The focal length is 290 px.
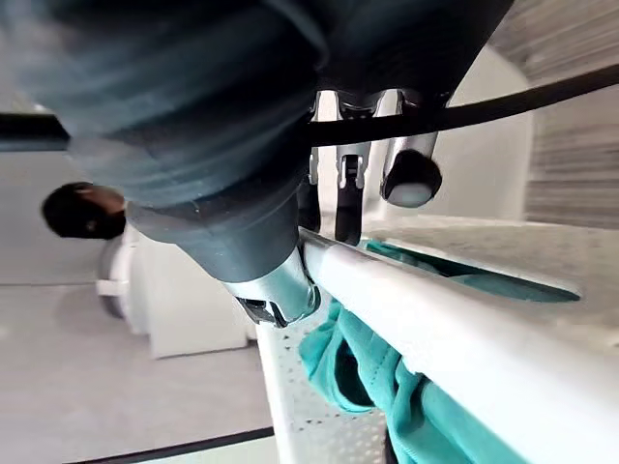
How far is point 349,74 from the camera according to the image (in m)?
0.079

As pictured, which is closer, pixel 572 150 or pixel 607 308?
pixel 607 308

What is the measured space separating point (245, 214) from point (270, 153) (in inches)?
0.55

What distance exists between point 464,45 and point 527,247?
0.078 metres

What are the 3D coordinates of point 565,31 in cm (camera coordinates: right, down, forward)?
(49.3, -39.9, 53.0)

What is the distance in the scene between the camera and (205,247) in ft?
0.226

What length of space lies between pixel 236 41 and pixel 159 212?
0.037 meters

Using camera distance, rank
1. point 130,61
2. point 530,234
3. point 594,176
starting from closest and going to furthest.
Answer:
point 130,61 → point 530,234 → point 594,176

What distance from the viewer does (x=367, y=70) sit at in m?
0.079

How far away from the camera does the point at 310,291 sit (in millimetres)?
103

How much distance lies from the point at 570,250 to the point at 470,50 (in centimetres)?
8.1

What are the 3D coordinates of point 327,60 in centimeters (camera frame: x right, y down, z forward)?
(0.5, -4.1, 6.5)

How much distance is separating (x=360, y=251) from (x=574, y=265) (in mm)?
67

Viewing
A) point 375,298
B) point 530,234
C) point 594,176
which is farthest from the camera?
point 594,176

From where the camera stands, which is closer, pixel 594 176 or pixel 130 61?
pixel 130 61

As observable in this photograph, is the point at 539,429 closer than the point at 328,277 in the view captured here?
Yes

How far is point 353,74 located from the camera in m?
0.080

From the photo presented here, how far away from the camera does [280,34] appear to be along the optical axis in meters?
0.050

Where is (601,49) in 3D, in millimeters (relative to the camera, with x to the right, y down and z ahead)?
(511, -333, 478)

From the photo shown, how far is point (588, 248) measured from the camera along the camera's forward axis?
0.339 ft

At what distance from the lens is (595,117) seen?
0.494m

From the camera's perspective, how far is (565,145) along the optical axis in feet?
1.777

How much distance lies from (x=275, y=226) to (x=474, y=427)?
6.9 centimetres
